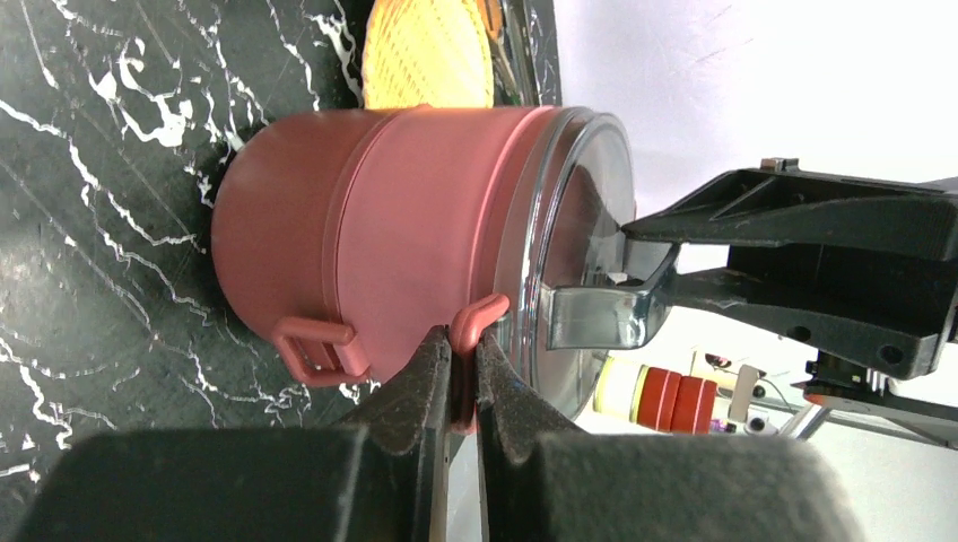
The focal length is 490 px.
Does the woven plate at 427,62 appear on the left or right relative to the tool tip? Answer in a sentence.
Aligning the TCP with the woven plate at 427,62 requires a shift to the left.
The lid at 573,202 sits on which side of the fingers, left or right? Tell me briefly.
Measured against the claw, the lid at 573,202 lies right.
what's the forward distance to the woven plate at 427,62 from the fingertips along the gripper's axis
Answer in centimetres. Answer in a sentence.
Measured along the approach axis, the fingertips are short of the woven plate at 427,62 by 29.0 centimetres.
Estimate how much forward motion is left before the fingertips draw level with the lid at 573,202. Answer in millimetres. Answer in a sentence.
Along the tool axis, the lid at 573,202 sits beyond the tool tip by 54 millimetres.
